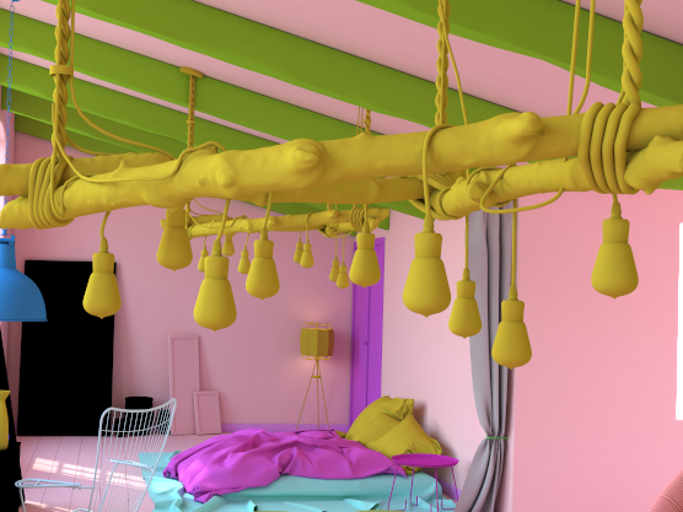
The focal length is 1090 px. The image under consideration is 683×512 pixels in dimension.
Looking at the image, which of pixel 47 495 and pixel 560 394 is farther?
pixel 47 495

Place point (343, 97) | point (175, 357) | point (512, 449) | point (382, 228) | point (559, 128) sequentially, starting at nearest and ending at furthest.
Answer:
point (559, 128)
point (343, 97)
point (512, 449)
point (382, 228)
point (175, 357)

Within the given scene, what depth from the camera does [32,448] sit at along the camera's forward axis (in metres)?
12.4

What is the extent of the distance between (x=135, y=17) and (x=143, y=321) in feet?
26.3

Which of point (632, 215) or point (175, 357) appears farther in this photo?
point (175, 357)

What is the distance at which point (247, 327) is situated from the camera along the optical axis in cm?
1442

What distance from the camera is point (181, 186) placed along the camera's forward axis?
256 centimetres

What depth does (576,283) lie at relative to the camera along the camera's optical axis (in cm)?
894

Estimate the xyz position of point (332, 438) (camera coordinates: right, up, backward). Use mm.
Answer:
(-96, -1878, -11155)

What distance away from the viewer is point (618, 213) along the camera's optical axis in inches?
95.8

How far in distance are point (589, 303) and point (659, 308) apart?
24.5 inches

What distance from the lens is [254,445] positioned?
10.6 m

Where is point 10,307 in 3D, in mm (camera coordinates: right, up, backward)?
(-1909, -298, -6223)

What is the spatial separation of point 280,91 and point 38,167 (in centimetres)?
557

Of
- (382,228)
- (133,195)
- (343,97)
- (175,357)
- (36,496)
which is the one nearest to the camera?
(133,195)

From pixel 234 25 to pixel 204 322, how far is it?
14.7 ft

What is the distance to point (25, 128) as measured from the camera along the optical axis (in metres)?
13.7

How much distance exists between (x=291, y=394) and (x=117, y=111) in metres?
5.39

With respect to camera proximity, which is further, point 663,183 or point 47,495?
point 47,495

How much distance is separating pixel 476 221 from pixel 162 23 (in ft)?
11.0

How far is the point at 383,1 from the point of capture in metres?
4.85

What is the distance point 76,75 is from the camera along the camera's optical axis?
10.3 m

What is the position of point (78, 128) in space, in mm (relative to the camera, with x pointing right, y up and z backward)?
(-2969, 1438, -12203)
